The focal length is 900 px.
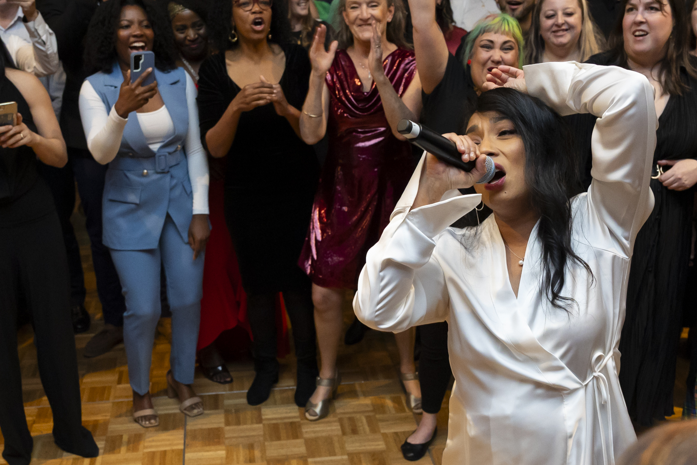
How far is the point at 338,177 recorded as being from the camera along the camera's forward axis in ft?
11.6

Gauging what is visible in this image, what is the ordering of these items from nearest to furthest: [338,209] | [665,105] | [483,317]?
[483,317]
[665,105]
[338,209]

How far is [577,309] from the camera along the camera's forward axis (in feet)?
5.59

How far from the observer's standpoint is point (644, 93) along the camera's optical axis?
1794 mm

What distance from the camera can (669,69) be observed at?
302cm

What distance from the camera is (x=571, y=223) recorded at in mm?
1805

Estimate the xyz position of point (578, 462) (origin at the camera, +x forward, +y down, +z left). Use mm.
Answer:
(1676, 438, -438)

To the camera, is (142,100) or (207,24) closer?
(142,100)

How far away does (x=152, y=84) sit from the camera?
10.5ft

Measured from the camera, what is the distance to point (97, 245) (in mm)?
4266

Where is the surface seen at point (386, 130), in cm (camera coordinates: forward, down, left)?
(345, -37, -14)

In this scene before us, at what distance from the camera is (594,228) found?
1809 millimetres

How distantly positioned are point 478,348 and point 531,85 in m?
0.57

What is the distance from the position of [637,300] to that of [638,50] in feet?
2.68

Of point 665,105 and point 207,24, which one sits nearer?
point 665,105

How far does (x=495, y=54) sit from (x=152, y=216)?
1429mm

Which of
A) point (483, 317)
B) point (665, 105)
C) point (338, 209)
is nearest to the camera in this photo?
point (483, 317)

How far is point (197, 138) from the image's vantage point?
3640 millimetres

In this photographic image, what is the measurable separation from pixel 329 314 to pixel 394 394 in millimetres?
463

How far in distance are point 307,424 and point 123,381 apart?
934 millimetres

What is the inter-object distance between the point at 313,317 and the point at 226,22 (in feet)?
4.10

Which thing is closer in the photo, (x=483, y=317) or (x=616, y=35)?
(x=483, y=317)

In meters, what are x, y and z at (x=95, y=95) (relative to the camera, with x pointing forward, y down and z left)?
(3.48, -0.51, 0.95)
